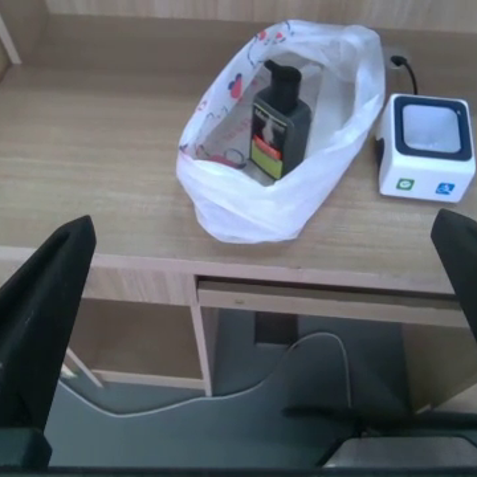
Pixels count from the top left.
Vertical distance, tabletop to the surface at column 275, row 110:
9.6 centimetres
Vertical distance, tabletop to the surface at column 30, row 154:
0.0 centimetres
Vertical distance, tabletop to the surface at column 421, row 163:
5.2 centimetres
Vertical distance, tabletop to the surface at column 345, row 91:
1.8 centimetres
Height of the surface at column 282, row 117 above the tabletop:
9.2 centimetres
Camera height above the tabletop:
39.7 centimetres
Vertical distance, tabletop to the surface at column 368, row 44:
6.8 centimetres
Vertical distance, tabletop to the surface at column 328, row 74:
2.0 centimetres
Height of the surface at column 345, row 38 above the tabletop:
6.8 centimetres
